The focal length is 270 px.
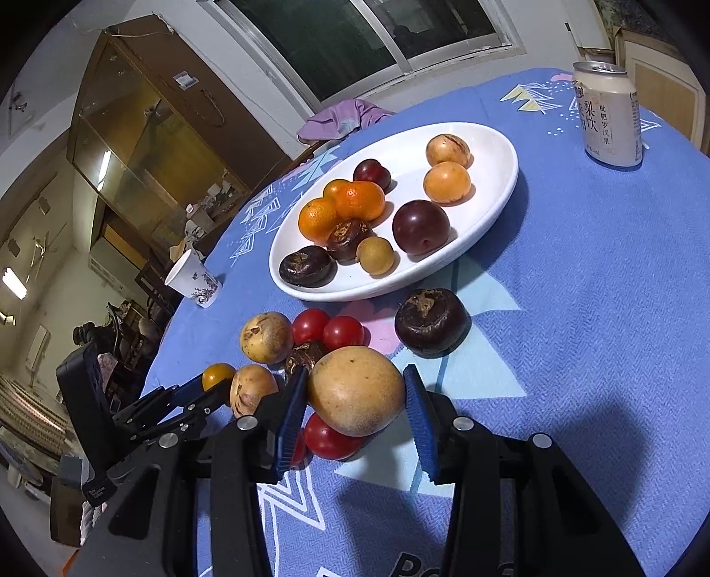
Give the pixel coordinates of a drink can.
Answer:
[608,115]

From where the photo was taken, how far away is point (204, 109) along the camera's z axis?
34.79 inches

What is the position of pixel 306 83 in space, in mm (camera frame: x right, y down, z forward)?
(-272, -1192, 1113)

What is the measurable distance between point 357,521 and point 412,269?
0.143 meters

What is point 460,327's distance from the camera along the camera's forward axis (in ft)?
0.454

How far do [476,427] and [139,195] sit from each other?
6.636 feet

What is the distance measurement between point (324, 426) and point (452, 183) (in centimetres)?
19.1

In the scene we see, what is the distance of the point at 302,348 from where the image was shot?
0.171m

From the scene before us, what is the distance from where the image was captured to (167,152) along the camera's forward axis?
105.4 cm

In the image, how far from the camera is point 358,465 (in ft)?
0.441

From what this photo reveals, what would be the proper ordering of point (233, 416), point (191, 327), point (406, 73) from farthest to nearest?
point (406, 73) → point (191, 327) → point (233, 416)

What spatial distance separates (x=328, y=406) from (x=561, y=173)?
0.815ft

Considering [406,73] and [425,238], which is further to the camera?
[406,73]

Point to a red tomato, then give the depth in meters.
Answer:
(330,439), 0.128 meters

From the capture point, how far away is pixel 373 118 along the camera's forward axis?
32.59 inches

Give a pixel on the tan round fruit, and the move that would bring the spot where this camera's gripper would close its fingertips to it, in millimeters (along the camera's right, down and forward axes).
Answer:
[355, 390], offset (-2, -3, -28)

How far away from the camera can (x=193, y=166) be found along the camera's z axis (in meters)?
1.154

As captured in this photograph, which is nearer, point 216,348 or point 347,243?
point 347,243

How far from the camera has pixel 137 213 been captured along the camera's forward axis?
1378mm

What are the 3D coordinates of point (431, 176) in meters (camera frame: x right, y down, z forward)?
(0.060, -0.101, 0.198)
